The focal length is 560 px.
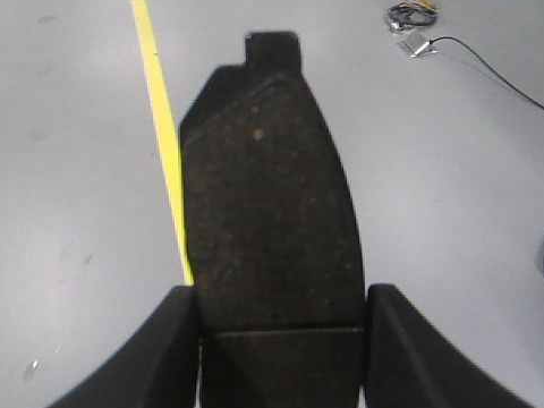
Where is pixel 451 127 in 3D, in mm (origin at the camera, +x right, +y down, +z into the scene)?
(561, -239, 1730)

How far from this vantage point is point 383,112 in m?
1.775

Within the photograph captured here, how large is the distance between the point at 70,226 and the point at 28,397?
1.452ft

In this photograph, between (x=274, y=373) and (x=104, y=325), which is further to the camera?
(x=104, y=325)

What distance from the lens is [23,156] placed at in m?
1.606

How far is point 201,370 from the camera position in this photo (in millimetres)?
121

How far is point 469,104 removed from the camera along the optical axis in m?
1.812

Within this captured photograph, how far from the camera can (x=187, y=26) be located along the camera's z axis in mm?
2114

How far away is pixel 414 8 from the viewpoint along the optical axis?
2171mm

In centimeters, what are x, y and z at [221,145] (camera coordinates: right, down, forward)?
(-1.1, -1.2, 11.8)

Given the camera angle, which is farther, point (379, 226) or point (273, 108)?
point (379, 226)

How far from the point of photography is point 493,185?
5.117 ft

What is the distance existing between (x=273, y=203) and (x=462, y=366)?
48 millimetres

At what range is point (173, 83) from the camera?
6.091 feet

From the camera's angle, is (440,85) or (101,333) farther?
(440,85)

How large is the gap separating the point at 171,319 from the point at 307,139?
0.045 meters

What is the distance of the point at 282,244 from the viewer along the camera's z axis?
0.386 ft

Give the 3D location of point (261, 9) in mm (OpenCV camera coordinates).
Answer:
(-44, -782, 2221)

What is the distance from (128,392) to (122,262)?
1319mm

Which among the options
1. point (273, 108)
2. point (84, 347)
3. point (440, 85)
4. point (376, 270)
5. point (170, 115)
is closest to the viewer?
point (273, 108)

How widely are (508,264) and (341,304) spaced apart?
137.8 centimetres

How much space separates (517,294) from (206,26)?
1455mm

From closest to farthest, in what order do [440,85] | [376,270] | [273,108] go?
[273,108], [376,270], [440,85]
